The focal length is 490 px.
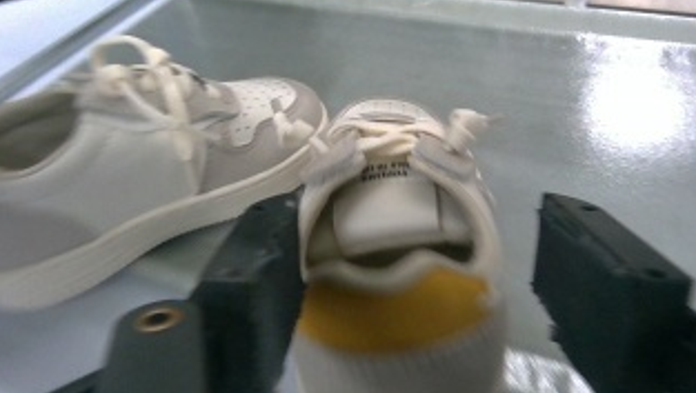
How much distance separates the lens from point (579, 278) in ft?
0.267

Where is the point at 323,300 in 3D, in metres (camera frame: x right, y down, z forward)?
(-0.005, 0.020, 0.093)

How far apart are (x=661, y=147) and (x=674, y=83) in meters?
0.057

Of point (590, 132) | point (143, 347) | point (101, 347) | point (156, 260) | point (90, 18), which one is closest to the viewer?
point (143, 347)

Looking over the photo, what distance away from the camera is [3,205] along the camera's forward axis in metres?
0.178

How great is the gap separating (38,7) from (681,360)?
51.2 centimetres

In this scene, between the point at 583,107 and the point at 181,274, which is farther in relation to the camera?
the point at 583,107

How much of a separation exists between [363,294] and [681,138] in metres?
0.216

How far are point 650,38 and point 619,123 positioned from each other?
0.089 metres

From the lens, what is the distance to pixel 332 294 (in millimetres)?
93

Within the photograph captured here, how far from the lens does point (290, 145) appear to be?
0.715 ft

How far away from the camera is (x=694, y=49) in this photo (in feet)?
0.898

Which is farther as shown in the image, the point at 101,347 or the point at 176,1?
the point at 176,1

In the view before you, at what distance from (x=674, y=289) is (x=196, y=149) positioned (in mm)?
179

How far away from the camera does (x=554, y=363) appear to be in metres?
0.162

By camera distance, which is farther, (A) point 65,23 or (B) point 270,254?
(A) point 65,23

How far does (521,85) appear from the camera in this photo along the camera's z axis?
0.271 metres

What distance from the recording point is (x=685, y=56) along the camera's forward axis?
0.271 m

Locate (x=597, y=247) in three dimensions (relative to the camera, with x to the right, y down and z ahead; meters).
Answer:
(0.042, 0.009, 0.078)

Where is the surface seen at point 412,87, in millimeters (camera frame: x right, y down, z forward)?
(38, -64, 282)

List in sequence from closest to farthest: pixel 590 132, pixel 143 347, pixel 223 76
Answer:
pixel 143 347 → pixel 590 132 → pixel 223 76

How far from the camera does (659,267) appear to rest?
0.229 feet

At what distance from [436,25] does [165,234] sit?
223mm
